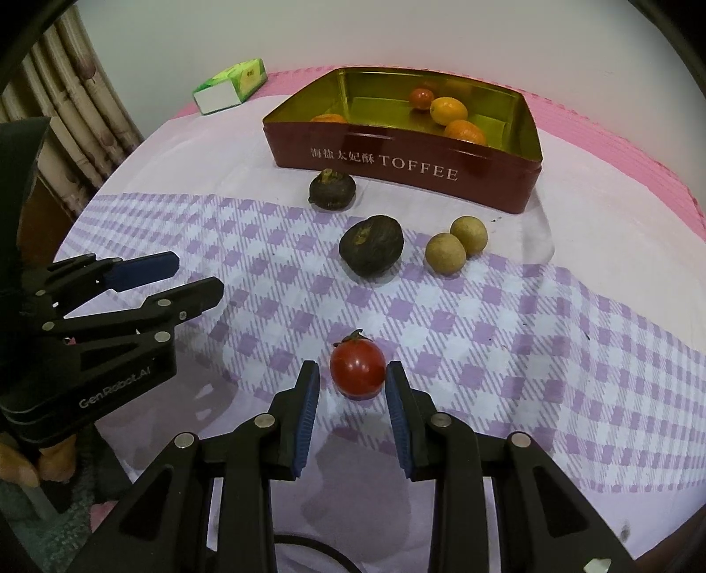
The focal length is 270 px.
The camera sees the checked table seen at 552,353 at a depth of 12.0 centimetres.
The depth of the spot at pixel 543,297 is 13.7 centimetres.
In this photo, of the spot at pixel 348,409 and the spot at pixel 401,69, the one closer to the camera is the spot at pixel 348,409.
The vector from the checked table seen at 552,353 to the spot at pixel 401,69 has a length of 33.1 centimetres.
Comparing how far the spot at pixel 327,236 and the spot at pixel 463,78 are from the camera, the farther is the spot at pixel 463,78.
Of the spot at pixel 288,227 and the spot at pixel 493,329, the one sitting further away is the spot at pixel 288,227.
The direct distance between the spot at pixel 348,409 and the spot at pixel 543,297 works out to 13.3 centimetres.
